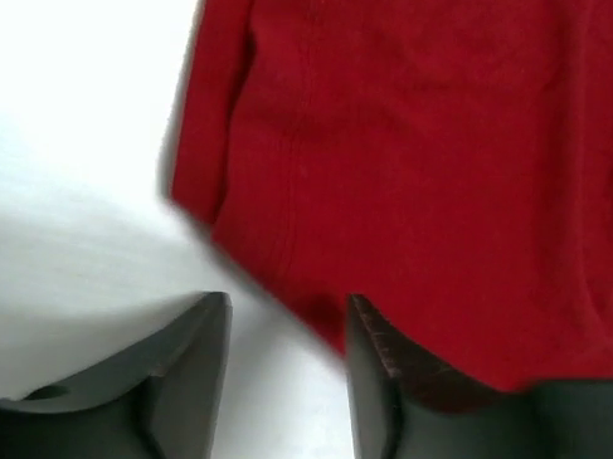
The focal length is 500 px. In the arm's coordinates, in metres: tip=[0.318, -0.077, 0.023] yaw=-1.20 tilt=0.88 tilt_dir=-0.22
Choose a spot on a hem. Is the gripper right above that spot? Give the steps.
Hem: pixel (296, 284)
Spot straight below the gripper: (272, 299)
Offset right in the picture ≈ 0.007 m
Offset up in the picture ≈ 0.005 m
Picture right, in the arm's axes = (cos(yaw), sin(yaw)) = (cos(-1.20), sin(-1.20)) = (0.362, -0.932)
Picture up, in the arm's axes = (-sin(yaw), cos(yaw)) = (0.932, 0.362)
Move = offset right × picture right + offset up × picture up = 0.007 × (0.362, -0.932) + 0.005 × (0.932, 0.362) = (0.007, -0.005) m
New position = tip + move = (0.318, -0.077) + (0.007, -0.005) = (0.325, -0.082) m
Length of the move = √(0.007² + (-0.005)²) = 0.009 m
Lined up (within 0.02 m)? 0.009 < 0.02, so yes
